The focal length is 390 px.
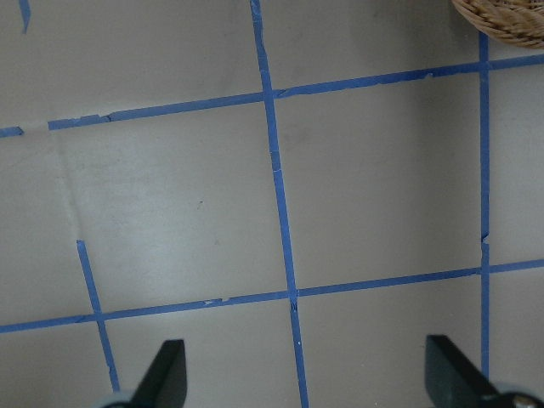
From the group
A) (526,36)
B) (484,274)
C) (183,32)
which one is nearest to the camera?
(526,36)

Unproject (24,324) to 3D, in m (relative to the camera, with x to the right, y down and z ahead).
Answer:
(-0.321, 0.156, 0.496)

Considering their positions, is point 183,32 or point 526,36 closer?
point 526,36

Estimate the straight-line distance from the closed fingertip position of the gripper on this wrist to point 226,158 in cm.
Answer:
31.6

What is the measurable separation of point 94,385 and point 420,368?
1.410 ft

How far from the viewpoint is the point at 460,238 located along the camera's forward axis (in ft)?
1.550

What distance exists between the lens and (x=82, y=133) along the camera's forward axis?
1.447ft

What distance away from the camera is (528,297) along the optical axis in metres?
0.491

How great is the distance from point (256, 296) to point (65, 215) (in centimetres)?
24.8

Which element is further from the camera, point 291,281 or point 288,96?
point 291,281

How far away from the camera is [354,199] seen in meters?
0.460

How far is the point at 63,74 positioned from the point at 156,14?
122 millimetres

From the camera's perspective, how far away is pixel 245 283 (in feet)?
1.589

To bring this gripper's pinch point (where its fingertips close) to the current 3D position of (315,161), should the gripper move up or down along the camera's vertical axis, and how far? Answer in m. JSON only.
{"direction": "up", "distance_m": 0.106}

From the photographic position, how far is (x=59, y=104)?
0.434 m

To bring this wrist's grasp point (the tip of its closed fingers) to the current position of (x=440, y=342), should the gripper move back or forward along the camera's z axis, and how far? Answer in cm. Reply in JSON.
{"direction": "back", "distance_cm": 2.4}

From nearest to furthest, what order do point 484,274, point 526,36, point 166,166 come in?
point 526,36
point 166,166
point 484,274

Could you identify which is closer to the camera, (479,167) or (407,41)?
(407,41)

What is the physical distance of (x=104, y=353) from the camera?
506 mm

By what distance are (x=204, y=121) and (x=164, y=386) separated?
355mm

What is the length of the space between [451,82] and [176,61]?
0.987 ft

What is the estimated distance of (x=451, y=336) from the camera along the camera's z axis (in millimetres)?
504

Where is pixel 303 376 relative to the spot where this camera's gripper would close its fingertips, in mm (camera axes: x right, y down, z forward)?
(23, 171, 356)

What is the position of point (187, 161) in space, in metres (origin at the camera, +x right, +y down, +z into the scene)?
(-0.103, -0.045, 0.449)

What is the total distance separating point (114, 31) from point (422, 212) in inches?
15.67

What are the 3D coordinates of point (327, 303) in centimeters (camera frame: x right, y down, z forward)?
(6.3, 12.8, 49.2)

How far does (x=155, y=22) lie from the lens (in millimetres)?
415
